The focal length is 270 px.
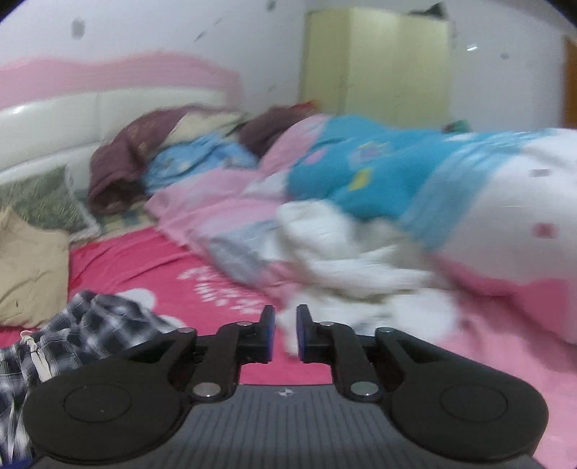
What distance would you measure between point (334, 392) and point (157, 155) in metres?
0.866

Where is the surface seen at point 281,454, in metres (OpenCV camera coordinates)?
(-0.001, 0.038, 0.039)

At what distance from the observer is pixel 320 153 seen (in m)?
0.650

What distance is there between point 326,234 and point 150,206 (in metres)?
0.543

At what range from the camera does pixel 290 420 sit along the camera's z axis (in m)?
0.048

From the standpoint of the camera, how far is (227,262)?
488mm

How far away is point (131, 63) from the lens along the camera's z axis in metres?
0.710

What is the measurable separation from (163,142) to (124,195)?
20.4 centimetres

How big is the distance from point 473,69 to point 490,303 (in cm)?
198.6

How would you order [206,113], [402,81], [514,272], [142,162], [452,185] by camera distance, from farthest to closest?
[402,81] → [206,113] → [142,162] → [452,185] → [514,272]

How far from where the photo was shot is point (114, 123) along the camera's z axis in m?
0.733

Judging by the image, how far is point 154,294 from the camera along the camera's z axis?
435 mm

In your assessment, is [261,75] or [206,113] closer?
[206,113]

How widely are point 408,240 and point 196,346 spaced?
0.394 metres

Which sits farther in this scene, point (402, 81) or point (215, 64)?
point (402, 81)

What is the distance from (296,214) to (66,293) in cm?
46.3

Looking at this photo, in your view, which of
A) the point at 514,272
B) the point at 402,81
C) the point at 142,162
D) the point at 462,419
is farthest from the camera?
the point at 402,81

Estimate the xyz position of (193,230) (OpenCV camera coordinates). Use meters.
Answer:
(-0.211, -0.035, 0.586)

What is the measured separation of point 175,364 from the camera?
0.215 feet

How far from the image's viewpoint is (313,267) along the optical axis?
1.260ft

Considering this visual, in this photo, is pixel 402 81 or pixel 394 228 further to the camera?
pixel 402 81

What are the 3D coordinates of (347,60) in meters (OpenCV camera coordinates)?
(0.407, -1.234, 1.449)

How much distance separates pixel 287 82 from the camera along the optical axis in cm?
160.6
